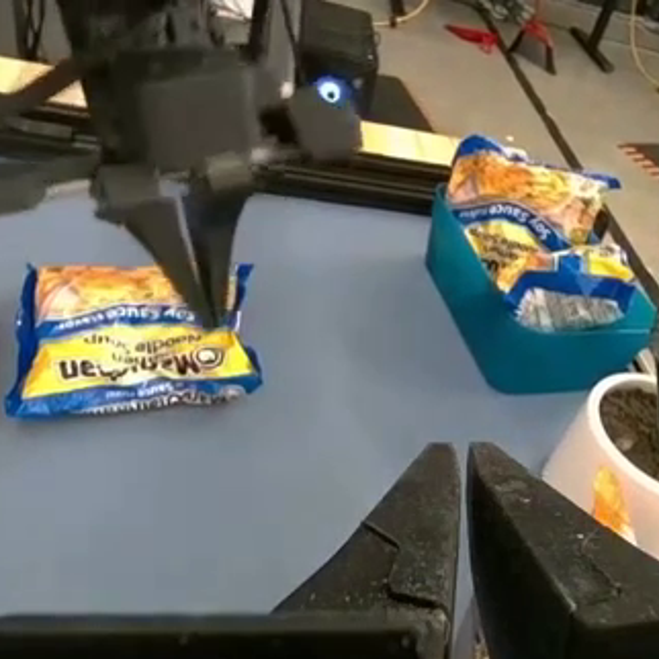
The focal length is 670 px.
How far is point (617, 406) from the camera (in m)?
0.395
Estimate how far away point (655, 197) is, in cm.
290.2
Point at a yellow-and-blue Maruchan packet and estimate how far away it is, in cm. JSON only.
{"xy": [121, 355], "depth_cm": 37.7}
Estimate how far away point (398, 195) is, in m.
0.614
